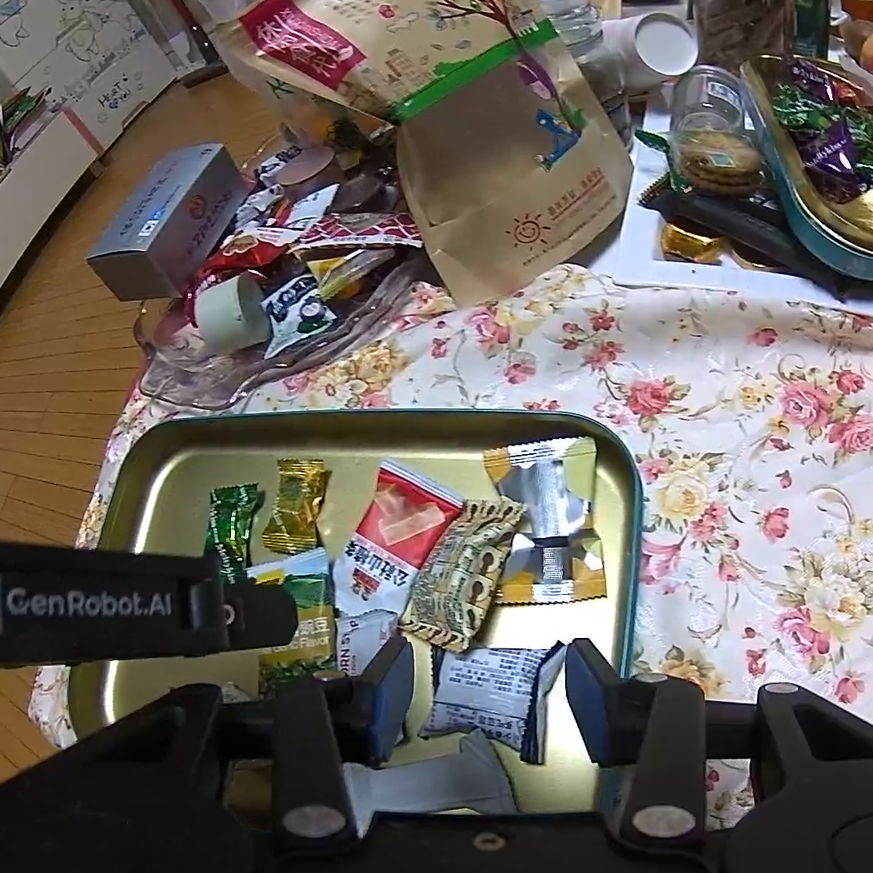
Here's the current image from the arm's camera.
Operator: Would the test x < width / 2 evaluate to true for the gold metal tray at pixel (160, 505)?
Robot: Yes
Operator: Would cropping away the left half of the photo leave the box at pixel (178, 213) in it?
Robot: No
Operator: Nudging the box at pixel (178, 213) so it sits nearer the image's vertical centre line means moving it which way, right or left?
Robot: Right
